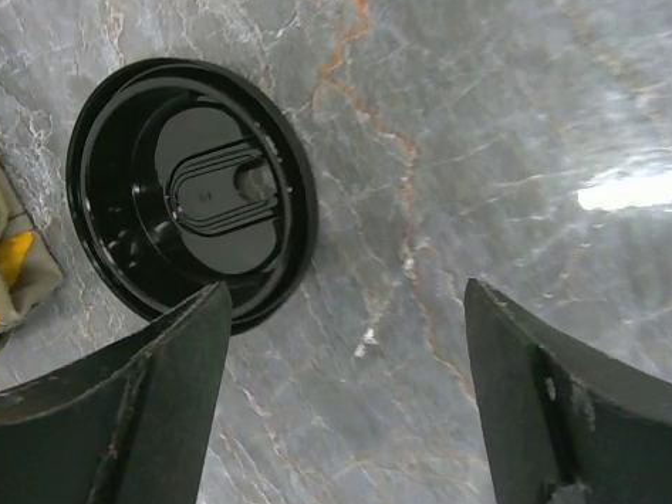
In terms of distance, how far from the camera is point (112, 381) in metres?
0.084

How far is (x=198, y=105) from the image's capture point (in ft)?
0.602

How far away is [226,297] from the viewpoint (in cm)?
14.5

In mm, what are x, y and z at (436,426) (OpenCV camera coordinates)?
(36, 62, 199)

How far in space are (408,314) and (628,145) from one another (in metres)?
0.086

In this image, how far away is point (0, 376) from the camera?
0.252 meters

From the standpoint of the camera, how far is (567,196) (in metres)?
0.165

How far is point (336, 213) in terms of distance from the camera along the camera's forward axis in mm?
186

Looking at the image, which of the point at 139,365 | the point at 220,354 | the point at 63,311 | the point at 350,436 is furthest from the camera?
the point at 63,311

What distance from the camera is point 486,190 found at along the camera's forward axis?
0.171m

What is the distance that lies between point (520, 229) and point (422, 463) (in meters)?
0.094

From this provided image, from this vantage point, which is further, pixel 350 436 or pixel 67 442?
pixel 350 436

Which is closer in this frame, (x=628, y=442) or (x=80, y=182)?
(x=628, y=442)

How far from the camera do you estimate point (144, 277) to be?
0.197 metres

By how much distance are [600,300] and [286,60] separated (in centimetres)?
12.4

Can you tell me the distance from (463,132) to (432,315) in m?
0.061

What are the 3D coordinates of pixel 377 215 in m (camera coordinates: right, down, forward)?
(0.014, -0.012, 0.183)

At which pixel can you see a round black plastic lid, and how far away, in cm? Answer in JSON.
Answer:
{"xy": [192, 207], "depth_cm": 19.4}
